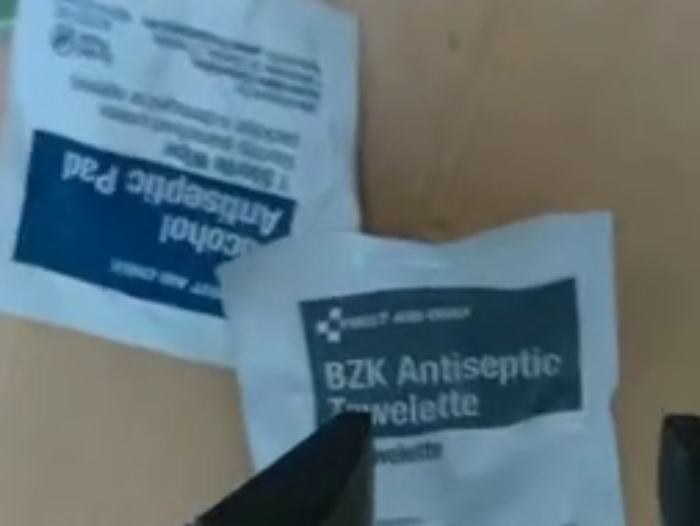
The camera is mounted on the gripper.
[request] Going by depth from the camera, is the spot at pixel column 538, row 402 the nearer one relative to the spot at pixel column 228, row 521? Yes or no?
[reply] No
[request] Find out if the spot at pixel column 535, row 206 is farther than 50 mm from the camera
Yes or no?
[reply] Yes
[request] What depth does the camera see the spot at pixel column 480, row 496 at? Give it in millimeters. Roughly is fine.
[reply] It's roughly 120 mm from the lens.
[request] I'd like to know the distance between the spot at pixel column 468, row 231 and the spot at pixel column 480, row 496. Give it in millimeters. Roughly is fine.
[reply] About 36 mm, straight-line.
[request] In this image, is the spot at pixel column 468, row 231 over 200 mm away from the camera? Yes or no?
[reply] No
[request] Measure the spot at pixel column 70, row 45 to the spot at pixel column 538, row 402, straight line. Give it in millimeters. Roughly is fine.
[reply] Just about 75 mm.
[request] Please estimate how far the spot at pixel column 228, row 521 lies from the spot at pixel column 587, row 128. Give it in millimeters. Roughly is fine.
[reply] roughly 68 mm
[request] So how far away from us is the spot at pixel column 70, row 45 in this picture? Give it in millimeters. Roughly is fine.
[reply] Maybe 115 mm.
